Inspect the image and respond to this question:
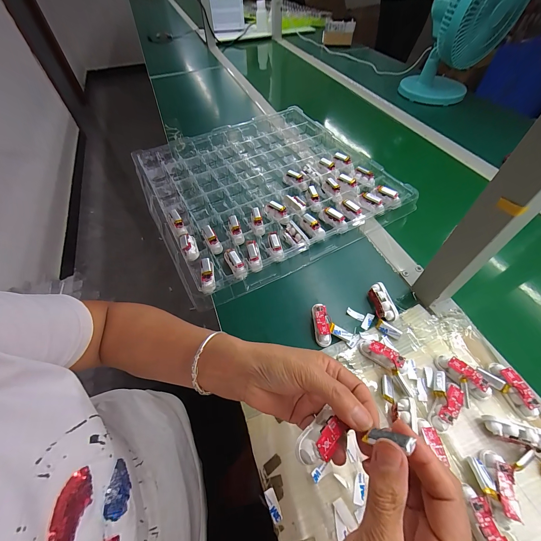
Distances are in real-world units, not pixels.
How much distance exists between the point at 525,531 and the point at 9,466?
1.447 ft

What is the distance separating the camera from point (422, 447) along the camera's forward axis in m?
0.165

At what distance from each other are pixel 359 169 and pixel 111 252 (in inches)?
61.32

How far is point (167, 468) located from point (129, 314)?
0.205 m

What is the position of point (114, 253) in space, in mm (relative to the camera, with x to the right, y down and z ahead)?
(-965, -108, 1571)

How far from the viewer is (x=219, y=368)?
0.810 ft

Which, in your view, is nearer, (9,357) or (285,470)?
(9,357)

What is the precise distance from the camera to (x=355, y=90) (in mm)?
915

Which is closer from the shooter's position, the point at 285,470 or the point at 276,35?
the point at 285,470

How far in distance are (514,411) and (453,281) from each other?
0.530ft

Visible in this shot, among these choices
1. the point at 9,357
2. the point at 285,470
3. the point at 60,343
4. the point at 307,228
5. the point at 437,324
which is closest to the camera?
the point at 9,357

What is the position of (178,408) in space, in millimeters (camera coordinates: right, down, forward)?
(-151, 226, 416)

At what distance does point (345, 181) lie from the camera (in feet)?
1.756

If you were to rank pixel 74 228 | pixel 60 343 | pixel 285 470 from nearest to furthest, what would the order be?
1. pixel 60 343
2. pixel 285 470
3. pixel 74 228

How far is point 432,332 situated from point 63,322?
45.0 centimetres

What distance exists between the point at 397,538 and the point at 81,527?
8.93 inches

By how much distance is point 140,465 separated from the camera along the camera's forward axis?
0.307 m

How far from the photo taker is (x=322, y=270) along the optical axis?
0.432 metres

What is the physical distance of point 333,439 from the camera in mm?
193

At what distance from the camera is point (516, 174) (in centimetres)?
23.2

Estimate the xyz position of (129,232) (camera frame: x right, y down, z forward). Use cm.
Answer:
(-92.9, -25.0, 166.6)

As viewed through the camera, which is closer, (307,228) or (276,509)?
(276,509)

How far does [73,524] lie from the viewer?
19.0 cm
